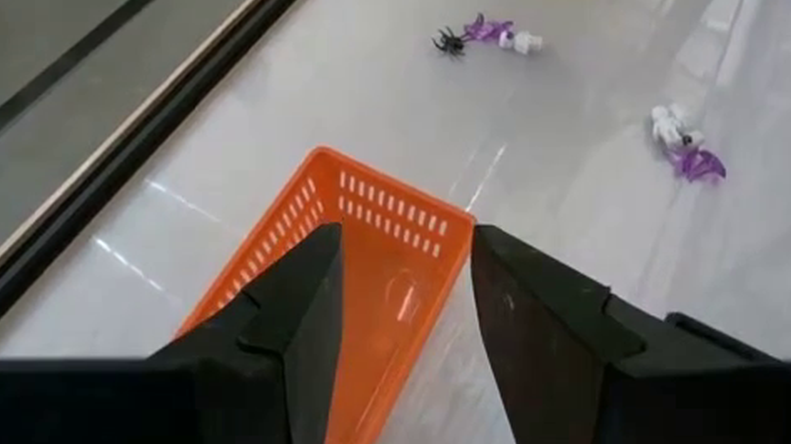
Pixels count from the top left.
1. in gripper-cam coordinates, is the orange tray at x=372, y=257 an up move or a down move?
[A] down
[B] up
A
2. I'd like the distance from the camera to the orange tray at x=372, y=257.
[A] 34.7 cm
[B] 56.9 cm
A
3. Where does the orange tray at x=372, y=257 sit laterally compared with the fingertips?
left: 0.3 cm
